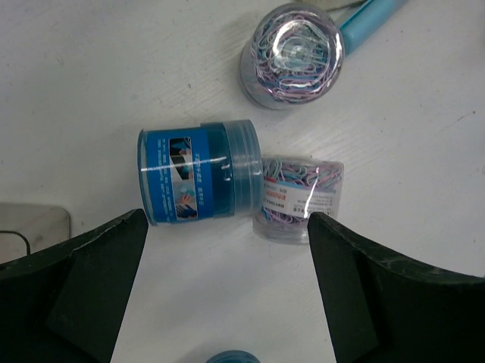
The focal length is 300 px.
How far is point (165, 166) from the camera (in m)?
0.16
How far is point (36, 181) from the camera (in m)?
0.21
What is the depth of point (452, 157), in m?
0.26
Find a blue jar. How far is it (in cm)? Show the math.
Pixel: (199, 173)
Edge pixels: (139, 178), (262, 165)
Size in the image = √((262 − 139)² + (178 − 165)²) = 124 px
Actual size ≈ 7.1 cm
Depth = focal length × actual size / size in the image = 300 × 7.1 / 124 = 17.2 cm
